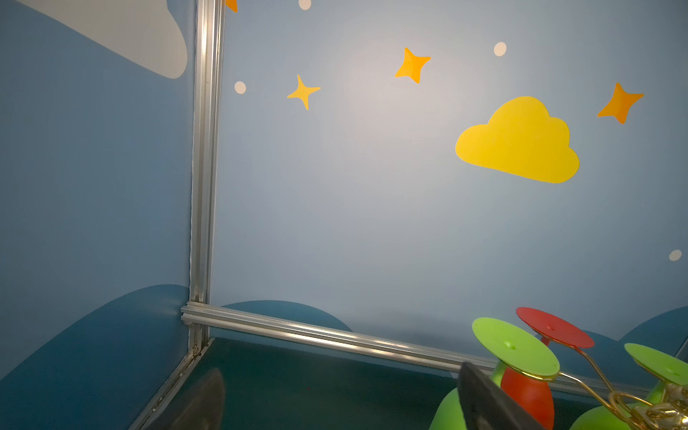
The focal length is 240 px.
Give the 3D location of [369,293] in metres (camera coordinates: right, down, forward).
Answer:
(0.072, 0.119, 0.562)

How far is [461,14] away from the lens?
410 mm

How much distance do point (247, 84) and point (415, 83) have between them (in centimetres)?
30.7

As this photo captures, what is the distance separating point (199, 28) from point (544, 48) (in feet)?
1.933

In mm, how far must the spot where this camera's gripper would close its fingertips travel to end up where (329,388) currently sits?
467

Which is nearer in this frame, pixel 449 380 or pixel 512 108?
pixel 512 108

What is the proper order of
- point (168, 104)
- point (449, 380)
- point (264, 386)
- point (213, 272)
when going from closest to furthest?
point (168, 104)
point (264, 386)
point (213, 272)
point (449, 380)

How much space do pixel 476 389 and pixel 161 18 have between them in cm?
52.4

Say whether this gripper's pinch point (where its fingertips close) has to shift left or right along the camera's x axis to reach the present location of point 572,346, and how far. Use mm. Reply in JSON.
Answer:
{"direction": "right", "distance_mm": 261}

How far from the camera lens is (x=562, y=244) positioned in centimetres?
52.5

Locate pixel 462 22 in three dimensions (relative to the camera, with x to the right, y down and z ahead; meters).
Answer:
(0.212, -0.345, 0.413)

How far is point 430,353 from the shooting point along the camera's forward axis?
1.795 ft

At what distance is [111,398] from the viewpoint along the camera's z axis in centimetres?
37.2

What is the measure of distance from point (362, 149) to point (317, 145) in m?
0.089

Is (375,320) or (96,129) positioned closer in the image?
(96,129)

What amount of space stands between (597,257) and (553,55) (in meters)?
0.404

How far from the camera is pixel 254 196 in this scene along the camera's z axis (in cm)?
49.9

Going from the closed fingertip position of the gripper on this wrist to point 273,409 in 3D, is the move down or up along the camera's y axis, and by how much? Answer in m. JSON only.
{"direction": "down", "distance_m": 0.234}

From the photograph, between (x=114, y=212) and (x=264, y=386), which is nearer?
(x=114, y=212)

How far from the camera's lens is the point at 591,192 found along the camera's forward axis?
494 mm

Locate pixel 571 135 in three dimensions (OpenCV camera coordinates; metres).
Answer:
(0.445, -0.187, 0.463)

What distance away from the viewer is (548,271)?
543mm

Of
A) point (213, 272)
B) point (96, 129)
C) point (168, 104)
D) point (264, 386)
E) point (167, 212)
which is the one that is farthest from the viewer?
point (213, 272)

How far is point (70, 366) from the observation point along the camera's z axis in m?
0.305

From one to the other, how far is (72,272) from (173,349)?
0.902 ft

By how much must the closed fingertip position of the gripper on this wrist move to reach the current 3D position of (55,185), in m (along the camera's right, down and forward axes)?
(-0.300, -0.106, 0.162)

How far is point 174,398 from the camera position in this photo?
41.4 cm
